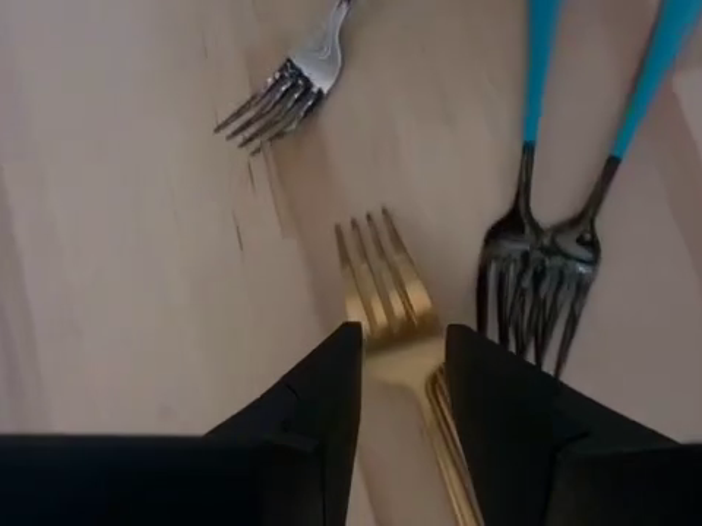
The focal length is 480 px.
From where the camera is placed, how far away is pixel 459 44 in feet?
0.55

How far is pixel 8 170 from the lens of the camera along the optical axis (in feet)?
0.64

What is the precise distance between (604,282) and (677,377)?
0.04m

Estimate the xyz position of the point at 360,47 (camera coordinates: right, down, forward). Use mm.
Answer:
(4, -79, 174)

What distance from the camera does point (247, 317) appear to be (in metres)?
0.17

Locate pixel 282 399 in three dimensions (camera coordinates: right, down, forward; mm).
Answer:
(-10, 20, 69)

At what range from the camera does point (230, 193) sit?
179mm

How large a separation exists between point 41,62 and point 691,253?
0.835 feet

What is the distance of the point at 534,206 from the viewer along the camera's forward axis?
159mm

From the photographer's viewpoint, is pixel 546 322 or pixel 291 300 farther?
pixel 291 300

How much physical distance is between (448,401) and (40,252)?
0.17 metres

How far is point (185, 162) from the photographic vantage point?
18.3cm

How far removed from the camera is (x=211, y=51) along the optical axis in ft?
0.60

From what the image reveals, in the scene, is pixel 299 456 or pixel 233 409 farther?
pixel 233 409

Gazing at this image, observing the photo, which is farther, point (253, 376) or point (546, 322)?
point (253, 376)

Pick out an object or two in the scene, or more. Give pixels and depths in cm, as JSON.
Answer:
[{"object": "gold fork", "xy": [388, 278], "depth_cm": 15.5}]

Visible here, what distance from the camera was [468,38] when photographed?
0.548 ft

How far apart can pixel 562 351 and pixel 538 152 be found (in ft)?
0.22
